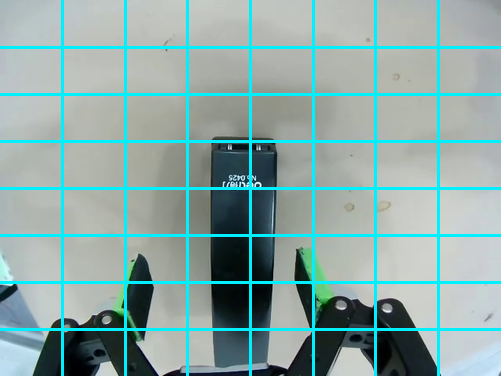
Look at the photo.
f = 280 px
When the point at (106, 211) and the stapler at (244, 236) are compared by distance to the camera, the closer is the stapler at (244, 236).
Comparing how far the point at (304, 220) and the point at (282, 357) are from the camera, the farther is the point at (282, 357).
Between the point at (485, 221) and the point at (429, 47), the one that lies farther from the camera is the point at (485, 221).
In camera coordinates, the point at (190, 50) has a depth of 5.1 inches.
